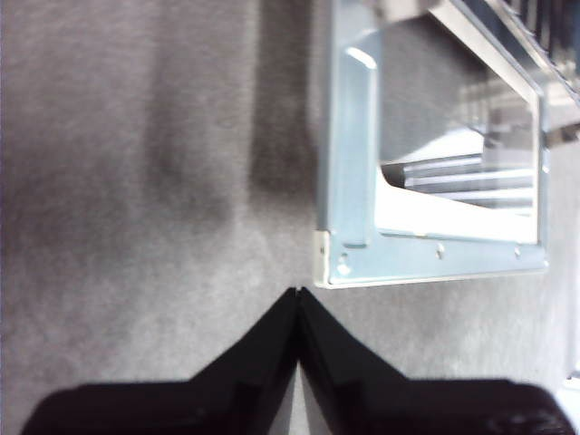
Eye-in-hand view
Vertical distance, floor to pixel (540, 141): 0.040 m
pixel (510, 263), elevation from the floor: 0.050 m
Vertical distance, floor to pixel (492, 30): 0.043 m
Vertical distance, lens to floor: 0.139 m
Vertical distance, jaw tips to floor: 0.054 m
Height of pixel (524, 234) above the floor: 0.048 m
